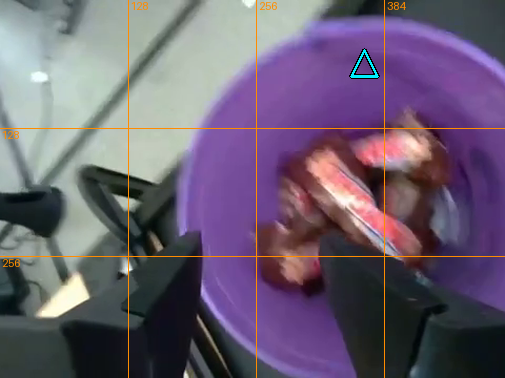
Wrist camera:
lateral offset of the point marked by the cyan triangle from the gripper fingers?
right: 5.2 centimetres

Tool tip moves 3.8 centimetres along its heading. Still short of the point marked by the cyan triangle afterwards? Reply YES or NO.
YES

